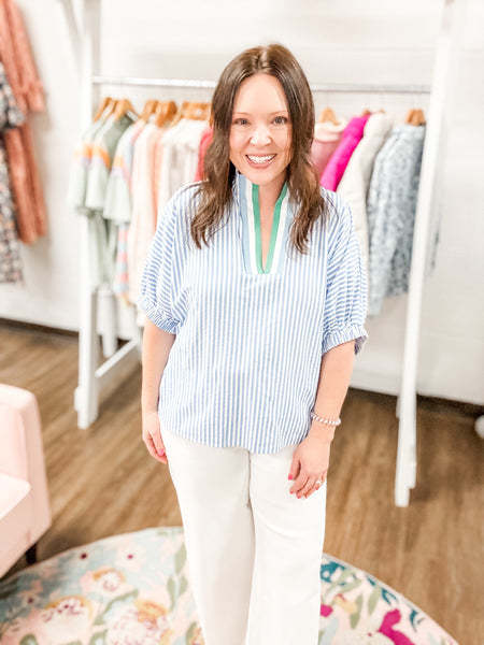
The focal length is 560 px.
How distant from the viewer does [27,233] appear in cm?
279

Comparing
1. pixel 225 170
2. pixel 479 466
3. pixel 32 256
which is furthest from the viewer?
pixel 32 256

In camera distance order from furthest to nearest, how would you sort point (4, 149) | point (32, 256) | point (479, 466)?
point (32, 256) → point (4, 149) → point (479, 466)

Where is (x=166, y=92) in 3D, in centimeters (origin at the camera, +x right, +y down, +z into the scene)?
(-32, -98, 241)

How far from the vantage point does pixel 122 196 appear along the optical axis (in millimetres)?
1978

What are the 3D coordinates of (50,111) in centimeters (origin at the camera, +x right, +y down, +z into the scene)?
(-91, -100, 268)

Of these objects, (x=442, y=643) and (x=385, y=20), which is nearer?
(x=442, y=643)

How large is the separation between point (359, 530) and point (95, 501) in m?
0.91

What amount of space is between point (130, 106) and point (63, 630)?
1.74m

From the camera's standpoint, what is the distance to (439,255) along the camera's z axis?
2.29 metres

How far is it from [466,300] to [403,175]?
0.81 metres

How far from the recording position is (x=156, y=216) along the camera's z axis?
79.4 inches

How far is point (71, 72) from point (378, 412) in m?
2.08

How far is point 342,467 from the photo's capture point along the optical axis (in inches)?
85.7

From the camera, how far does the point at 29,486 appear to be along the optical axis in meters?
1.54

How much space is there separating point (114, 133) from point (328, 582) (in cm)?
165

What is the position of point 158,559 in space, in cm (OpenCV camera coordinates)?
(-26, 73, 173)

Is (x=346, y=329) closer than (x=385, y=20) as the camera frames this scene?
Yes

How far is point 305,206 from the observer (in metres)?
0.95

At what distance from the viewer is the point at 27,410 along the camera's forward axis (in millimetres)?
1473

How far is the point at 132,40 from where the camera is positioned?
2.41 meters

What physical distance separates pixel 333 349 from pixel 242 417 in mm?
203

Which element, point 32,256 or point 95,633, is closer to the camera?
point 95,633
